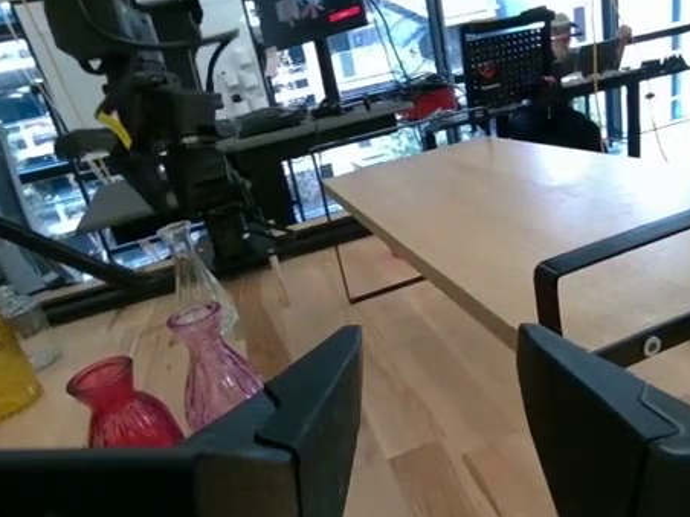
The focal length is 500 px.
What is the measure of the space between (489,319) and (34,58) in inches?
141.29

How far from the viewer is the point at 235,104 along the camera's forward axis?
3.276m

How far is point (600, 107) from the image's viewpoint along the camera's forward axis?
3070 mm

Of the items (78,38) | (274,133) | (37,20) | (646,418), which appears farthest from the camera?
(37,20)

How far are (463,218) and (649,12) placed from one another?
4159 millimetres

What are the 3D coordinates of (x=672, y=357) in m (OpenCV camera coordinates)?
(0.250, 0.076, 0.352)

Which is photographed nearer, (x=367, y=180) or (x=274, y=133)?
(x=367, y=180)

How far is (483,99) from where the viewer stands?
238.8 centimetres

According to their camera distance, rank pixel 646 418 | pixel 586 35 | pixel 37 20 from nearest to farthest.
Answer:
pixel 646 418
pixel 37 20
pixel 586 35

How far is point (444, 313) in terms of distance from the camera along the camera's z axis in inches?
19.64

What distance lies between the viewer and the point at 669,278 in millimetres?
181

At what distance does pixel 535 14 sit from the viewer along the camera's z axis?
7.511ft

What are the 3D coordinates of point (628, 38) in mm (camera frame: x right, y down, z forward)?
(1747, -1360, 2873)

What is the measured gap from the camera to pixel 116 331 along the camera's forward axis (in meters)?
0.659

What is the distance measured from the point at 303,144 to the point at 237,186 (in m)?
0.462

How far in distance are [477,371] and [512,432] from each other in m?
0.076

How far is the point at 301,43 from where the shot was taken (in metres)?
1.378

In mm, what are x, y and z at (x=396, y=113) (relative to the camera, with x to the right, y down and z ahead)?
(126, -351, 1189)

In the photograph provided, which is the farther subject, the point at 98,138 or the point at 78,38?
the point at 98,138

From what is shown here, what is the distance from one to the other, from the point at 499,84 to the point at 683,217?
247.1 centimetres

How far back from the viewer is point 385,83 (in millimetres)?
3444

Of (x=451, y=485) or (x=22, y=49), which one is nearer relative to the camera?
(x=451, y=485)

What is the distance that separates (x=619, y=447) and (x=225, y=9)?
3510mm
